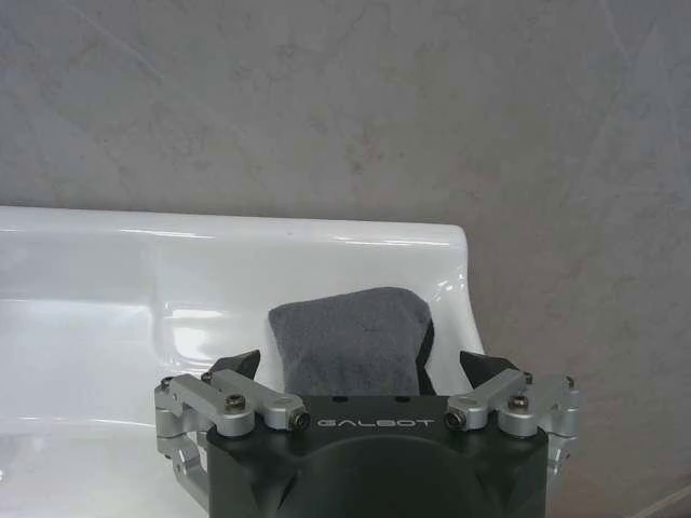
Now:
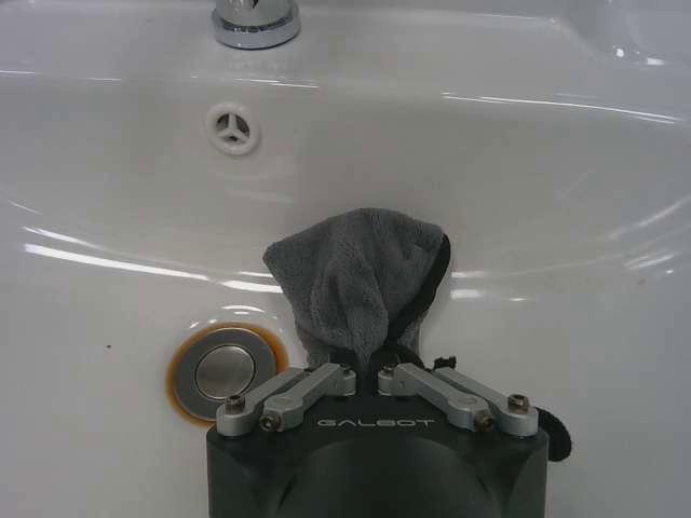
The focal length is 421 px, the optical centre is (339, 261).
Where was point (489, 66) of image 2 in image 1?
[57, 376]
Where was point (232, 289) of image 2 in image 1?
out of view
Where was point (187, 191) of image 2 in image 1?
out of view
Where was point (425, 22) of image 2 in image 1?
[31, 321]
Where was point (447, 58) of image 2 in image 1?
[25, 369]
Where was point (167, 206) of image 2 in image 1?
out of view
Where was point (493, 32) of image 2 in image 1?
[84, 330]
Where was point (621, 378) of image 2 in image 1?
out of view
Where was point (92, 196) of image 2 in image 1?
out of view
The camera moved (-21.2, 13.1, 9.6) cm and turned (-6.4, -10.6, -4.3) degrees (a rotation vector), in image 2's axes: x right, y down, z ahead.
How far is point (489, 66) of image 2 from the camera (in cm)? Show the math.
Same point in image 1: (57, 376)
Lens distortion: small
Corrected for the turn = (57, 376) rotated by (6.4, 10.6, 4.3) degrees = (158, 302)
Disparity in x = 158 − 489 = -331 px
Pixels from centre = 158 − 339 = -181 px
Depth = (focal length × move right − pixels from centre × move ahead) / disparity = (421 × (-21.2) − (-181) × 9.6) / (-331) = (-8925.2 − (-1737.6)) / (-331) = -7187.6 / (-331) = 21.7 cm
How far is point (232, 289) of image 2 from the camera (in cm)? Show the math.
Same point in image 1: out of view, so can't triangulate
Depth by eye ≈ 26.2 cm
